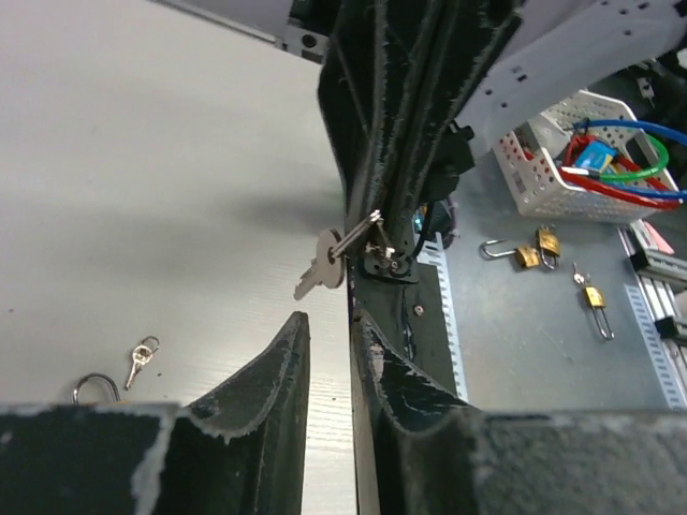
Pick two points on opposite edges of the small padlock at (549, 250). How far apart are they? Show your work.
Physical span ≈ 6.5 cm
Edges: (544, 225), (554, 269)
Span in the image = √((554 − 544)² + (269 − 225)²) = 45 px
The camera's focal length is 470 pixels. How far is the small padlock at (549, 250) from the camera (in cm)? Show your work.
Distance = focal length × physical span / span in the image = 470 × 6.5 / 45 = 67.9 cm
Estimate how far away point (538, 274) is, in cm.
62.0
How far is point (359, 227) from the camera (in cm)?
14.0
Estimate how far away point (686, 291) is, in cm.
75.0
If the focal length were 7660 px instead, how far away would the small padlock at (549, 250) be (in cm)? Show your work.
Distance = focal length × physical span / span in the image = 7660 × 6.5 / 45 = 1106.4 cm
